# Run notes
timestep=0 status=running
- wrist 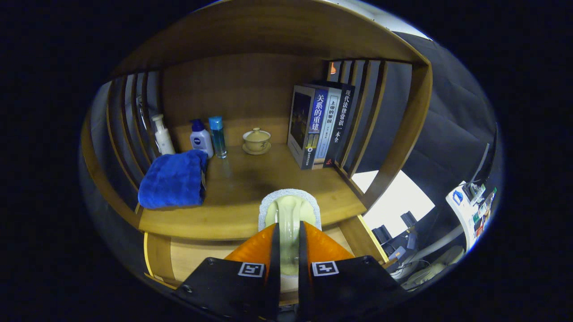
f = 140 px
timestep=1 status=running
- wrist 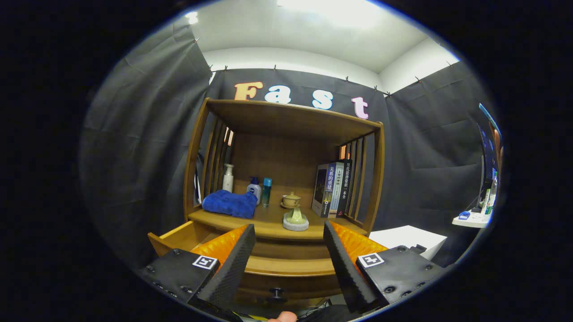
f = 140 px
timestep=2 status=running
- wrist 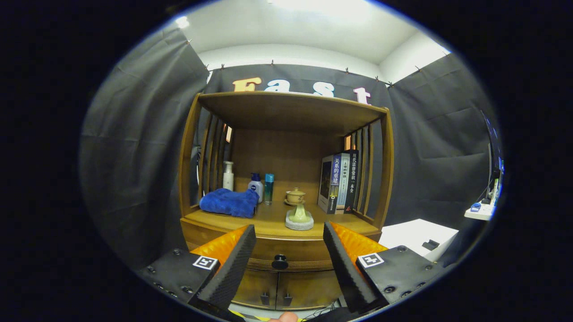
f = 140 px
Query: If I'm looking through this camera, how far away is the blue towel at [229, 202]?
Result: 399 mm
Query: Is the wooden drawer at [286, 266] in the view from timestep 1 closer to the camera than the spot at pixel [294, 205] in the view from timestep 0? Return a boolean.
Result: false
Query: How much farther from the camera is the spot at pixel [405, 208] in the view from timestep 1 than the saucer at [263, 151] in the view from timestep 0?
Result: 466 mm
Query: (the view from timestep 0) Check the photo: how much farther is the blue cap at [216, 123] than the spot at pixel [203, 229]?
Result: 143 mm
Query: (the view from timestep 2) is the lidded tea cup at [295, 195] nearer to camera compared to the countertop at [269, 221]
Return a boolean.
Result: false
